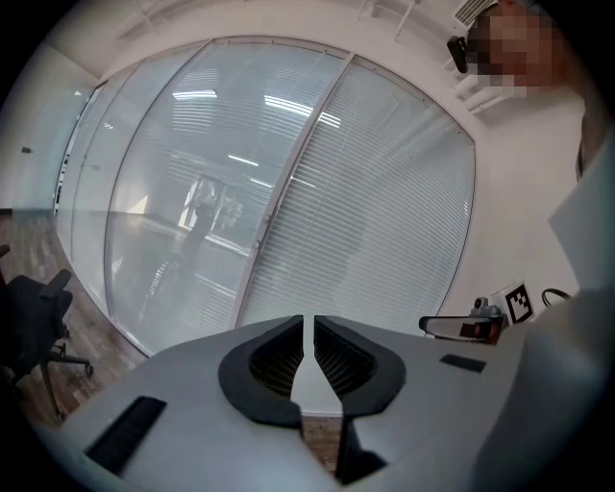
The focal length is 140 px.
distance camera to the blinds @ 384,222: 63 centimetres
range the blinds @ 384,222 to the spot at pixel 209,139: 93 centimetres
depth reading for the spot at pixel 282,121: 54 centimetres
est. distance the spot at pixel 172,233 to the spot at pixel 270,250: 50 centimetres
distance from camera to the spot at pixel 227,313: 60 centimetres
